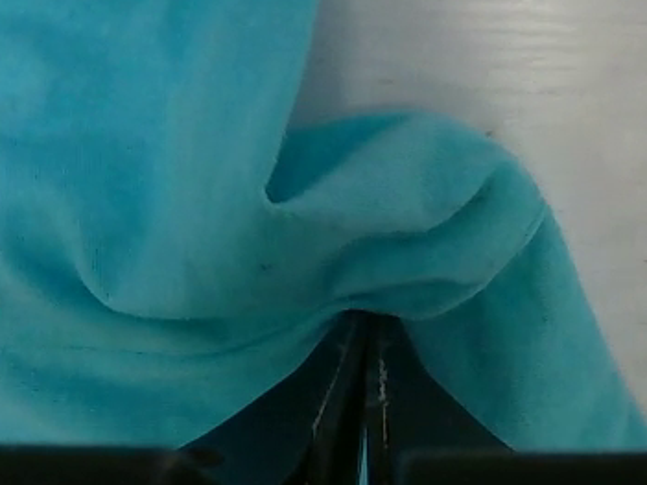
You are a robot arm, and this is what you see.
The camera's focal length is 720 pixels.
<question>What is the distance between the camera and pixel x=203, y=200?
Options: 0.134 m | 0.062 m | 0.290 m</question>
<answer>0.134 m</answer>
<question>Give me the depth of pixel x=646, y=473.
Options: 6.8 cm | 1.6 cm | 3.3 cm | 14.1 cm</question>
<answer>3.3 cm</answer>
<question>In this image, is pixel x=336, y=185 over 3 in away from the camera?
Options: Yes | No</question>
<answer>Yes</answer>
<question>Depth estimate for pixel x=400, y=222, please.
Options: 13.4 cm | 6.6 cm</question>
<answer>13.4 cm</answer>
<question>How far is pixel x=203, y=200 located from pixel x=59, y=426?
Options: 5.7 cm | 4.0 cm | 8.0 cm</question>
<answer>5.7 cm</answer>
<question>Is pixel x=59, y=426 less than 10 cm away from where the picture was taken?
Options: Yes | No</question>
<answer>No</answer>
